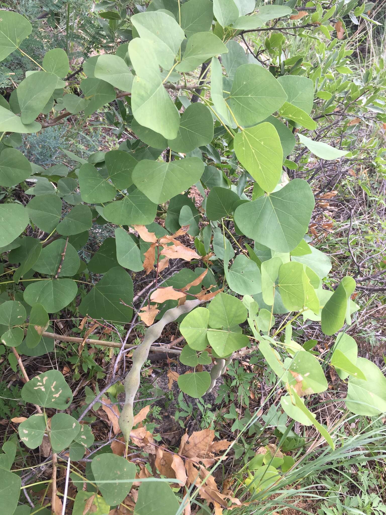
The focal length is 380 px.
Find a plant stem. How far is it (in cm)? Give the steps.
Location: (24, 373)
Opposite edges: (13, 347), (39, 412)
Span in the image = √((39 − 13)² + (412 − 347)²) = 70 px
Physical span ≈ 8.8 cm
Depth = focal length × physical span ÷ span in the image = 380 × 8.8 ÷ 70 = 47.8 cm
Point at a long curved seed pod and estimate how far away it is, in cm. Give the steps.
Location: (140, 361)
Opposite edges: (126, 453), (188, 300)
Span in the image = √((188 − 126)² + (453 − 300)²) = 165 px
Physical span ≈ 18.8 cm
Depth = focal length × physical span ÷ span in the image = 380 × 18.8 ÷ 165 = 43.3 cm
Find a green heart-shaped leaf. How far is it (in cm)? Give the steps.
Location: (278, 217)
Opposite edges: (244, 233), (313, 198)
Span in the image = √((313 − 244)² + (233 − 198)²) = 77 px
Physical span ≈ 8.7 cm
Depth = focal length × physical span ÷ span in the image = 380 × 8.7 ÷ 77 = 42.9 cm
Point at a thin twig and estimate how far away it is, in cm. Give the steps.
Location: (61, 259)
Opposite edges: (56, 278), (68, 236)
Span in the image = √((68 − 56)² + (278 − 236)²) = 44 px
Physical span ≈ 5.9 cm
Depth = focal length × physical span ÷ span in the image = 380 × 5.9 ÷ 44 = 51.0 cm
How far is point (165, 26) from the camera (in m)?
0.356
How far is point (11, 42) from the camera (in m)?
0.429
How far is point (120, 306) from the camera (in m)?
0.542
